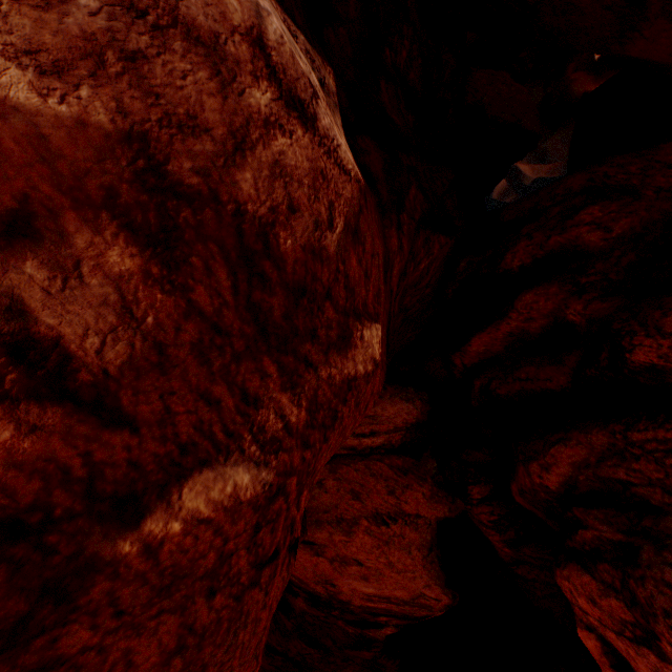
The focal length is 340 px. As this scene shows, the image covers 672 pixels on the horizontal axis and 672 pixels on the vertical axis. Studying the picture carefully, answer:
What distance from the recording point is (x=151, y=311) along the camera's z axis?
1.90m

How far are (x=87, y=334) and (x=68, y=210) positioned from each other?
595 mm

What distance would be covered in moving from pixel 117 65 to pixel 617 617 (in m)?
7.27

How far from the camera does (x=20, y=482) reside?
143cm

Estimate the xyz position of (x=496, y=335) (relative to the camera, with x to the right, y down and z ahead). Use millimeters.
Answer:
(3221, -11, 6758)

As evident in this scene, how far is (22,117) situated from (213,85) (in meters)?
1.16

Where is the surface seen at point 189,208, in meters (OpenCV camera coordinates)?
(-0.90, -0.78, 2.06)

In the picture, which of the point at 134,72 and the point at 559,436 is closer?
the point at 134,72

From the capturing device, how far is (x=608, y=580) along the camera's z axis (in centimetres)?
430

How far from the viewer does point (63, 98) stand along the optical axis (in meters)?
1.56

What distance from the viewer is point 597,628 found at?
4633mm

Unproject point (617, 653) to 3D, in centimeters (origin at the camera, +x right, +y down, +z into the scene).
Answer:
(383, 431, 456)

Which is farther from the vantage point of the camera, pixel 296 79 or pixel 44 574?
pixel 296 79

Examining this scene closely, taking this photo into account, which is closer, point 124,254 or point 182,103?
point 124,254

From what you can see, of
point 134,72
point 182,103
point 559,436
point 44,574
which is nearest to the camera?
point 44,574

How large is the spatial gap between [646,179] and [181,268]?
6.77 meters

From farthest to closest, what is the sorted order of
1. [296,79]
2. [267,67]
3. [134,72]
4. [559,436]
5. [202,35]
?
1. [559,436]
2. [296,79]
3. [267,67]
4. [202,35]
5. [134,72]

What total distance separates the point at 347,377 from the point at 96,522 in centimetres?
229

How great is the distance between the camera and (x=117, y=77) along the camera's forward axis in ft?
5.79

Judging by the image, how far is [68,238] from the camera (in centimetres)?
161

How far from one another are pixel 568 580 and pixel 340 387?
15.4 ft

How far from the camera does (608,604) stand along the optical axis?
14.2 feet

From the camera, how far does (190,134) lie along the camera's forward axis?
204 cm
